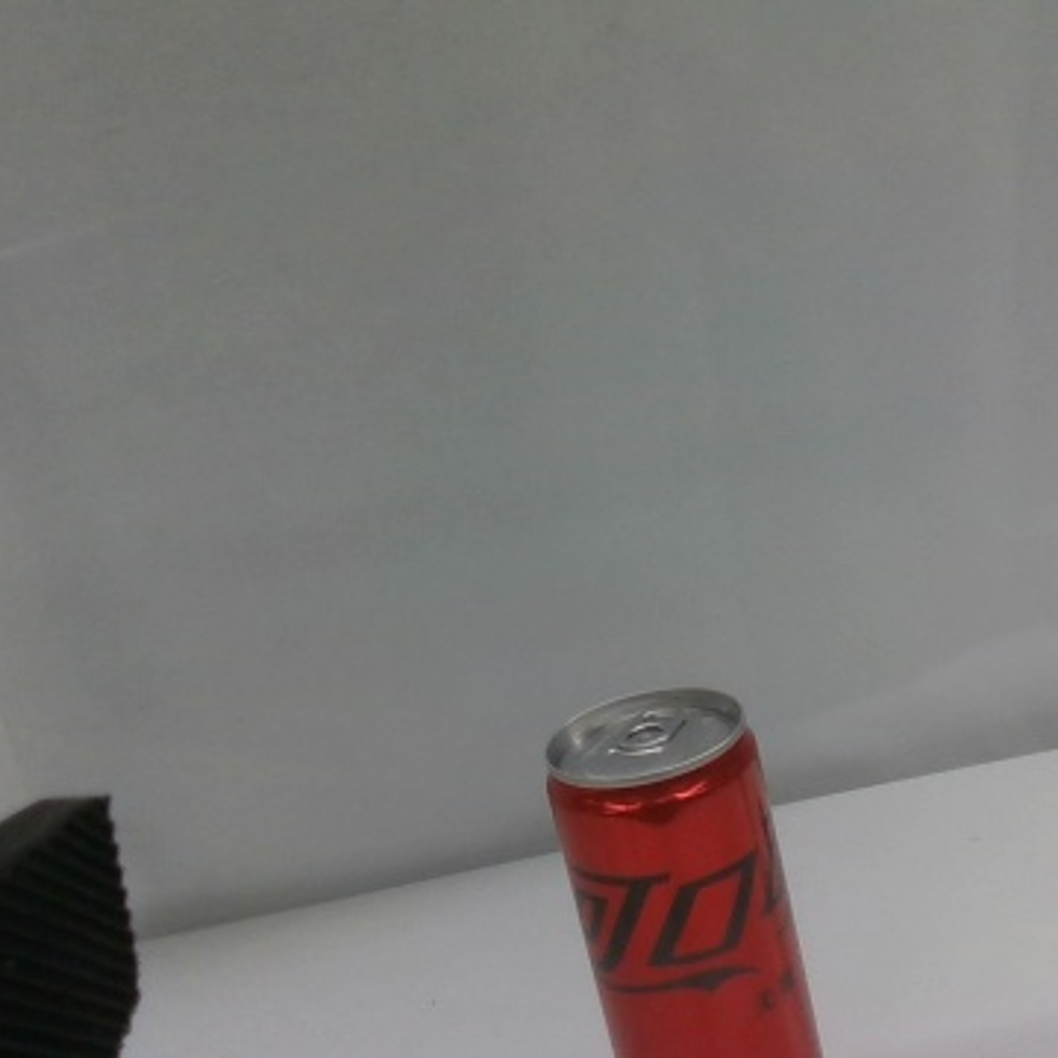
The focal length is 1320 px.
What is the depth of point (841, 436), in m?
0.580
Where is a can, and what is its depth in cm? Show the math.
Location: (653, 765)
Endpoints: (578, 906), (779, 864)
Apparent size = √((779 − 578)² + (906 − 864)²) = 205 px
Real size ≈ 4.9 cm
Depth = focal length × real size / apparent size = 1320 × 4.9 / 205 = 31.6 cm
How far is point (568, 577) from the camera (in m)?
0.587
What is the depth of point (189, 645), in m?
0.585
